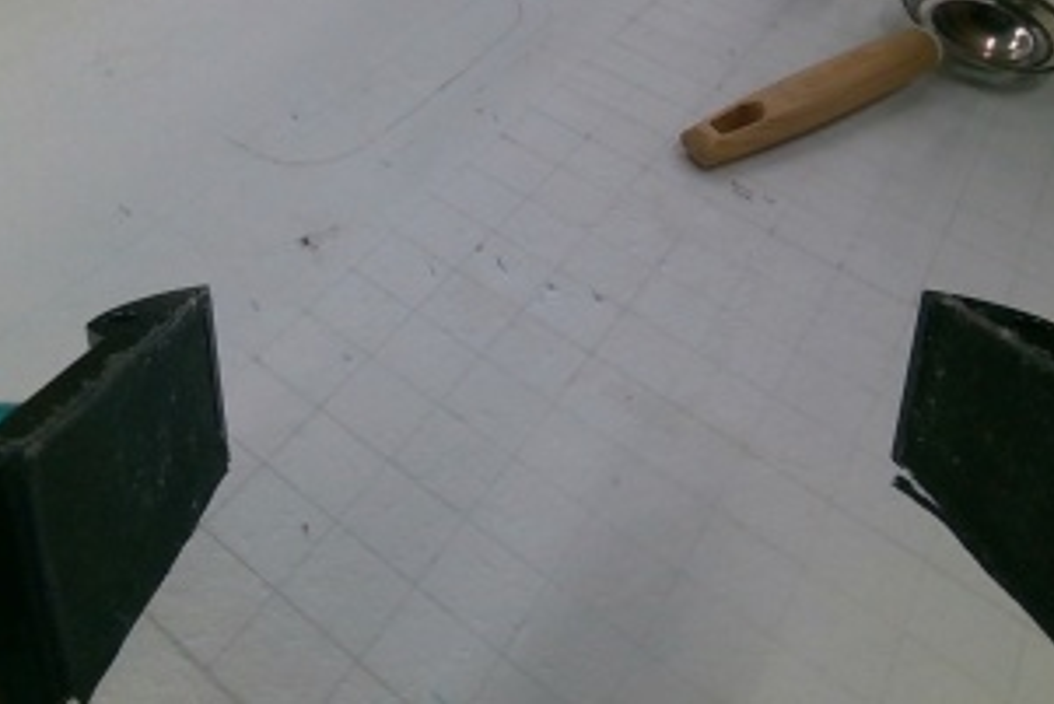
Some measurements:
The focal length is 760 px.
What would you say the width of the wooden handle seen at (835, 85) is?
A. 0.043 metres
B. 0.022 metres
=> B
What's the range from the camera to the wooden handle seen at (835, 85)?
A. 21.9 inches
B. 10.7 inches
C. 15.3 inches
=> B
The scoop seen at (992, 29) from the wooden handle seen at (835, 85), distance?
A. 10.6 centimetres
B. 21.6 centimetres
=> A
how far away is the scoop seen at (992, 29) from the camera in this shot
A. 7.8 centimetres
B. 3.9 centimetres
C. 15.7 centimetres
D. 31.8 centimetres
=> D
